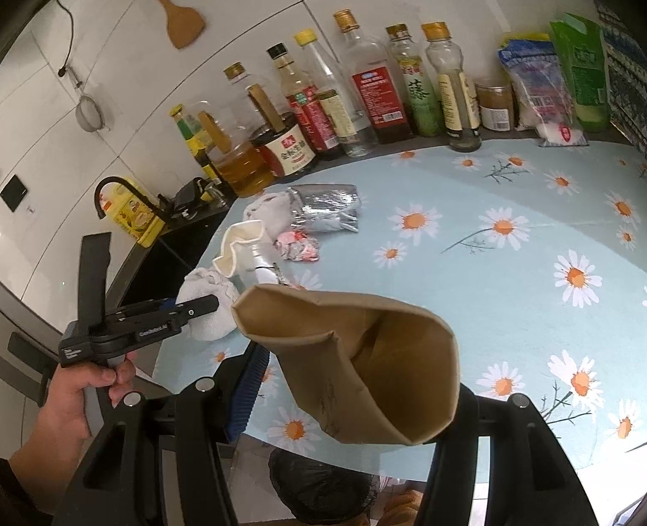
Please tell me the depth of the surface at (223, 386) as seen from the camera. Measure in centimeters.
7.5 centimeters
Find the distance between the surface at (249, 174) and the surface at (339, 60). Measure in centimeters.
29.0 centimeters
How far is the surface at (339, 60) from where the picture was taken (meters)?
0.317 meters
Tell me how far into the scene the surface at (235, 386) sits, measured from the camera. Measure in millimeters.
74 millimeters
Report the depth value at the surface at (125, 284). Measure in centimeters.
63.4 centimeters
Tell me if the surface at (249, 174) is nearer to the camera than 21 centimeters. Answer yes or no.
no
